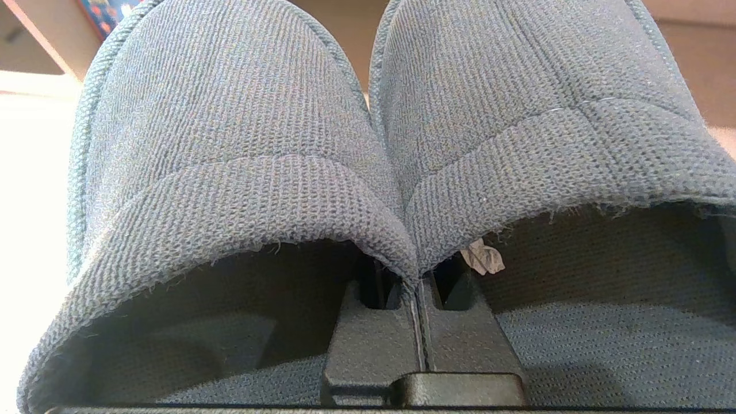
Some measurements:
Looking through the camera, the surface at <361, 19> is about 86.6cm away.
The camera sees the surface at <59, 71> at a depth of 77.8cm.
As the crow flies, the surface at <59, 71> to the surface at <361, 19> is 66.2cm.
